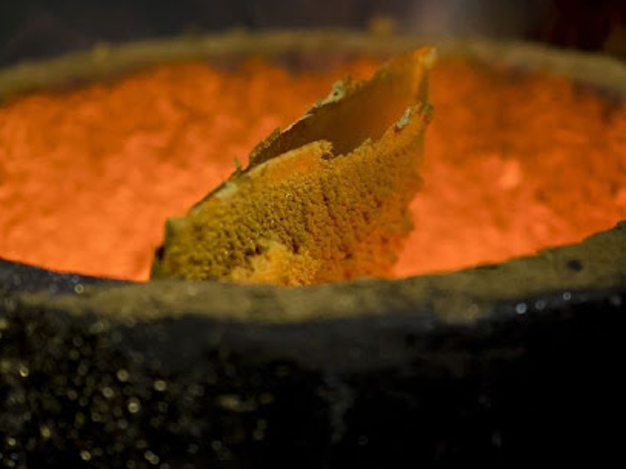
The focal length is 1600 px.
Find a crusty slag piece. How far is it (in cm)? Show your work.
Pixel: (316, 189)
Opposite edges: (153, 276), (429, 106)
Size in pixels = √((429 − 153)² + (276 − 106)²) = 324 px
True size ≈ 10.0 cm
Depth = focal length × true size / size in pixels = 1600 × 10.0 / 324 = 49.4 cm
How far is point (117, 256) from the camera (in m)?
0.60
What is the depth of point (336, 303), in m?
0.40
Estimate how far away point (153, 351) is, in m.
0.40
